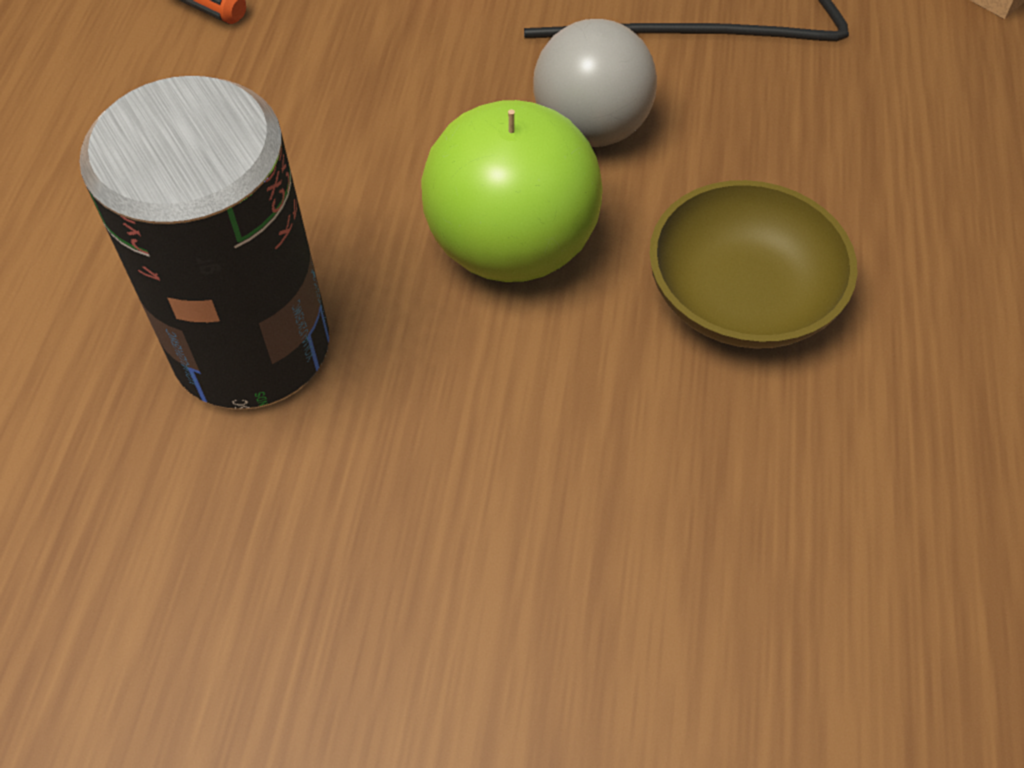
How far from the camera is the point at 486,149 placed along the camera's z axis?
1.436ft

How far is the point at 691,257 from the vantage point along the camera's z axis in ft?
1.60

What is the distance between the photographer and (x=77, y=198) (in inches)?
20.30

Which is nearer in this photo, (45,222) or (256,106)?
(256,106)

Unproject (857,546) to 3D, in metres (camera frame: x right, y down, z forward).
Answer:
(0.130, 0.061, 0.420)

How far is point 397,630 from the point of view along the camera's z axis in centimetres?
40.3

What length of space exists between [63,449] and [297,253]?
130 mm

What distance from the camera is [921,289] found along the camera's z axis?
48.6 cm

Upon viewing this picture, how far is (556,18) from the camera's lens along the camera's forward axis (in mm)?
582

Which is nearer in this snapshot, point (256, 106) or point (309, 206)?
point (256, 106)

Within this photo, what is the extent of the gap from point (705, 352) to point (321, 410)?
16.1 cm

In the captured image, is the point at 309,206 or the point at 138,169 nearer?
the point at 138,169

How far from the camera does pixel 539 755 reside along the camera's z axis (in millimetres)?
379

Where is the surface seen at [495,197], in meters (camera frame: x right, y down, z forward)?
(-0.006, -0.072, 0.435)

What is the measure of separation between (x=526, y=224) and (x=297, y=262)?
0.299 feet

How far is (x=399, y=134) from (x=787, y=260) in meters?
0.19

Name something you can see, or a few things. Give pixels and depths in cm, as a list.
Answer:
- bowl (752,263): 48.9 cm
- ball (597,79): 48.7 cm

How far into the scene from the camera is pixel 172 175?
35.8cm
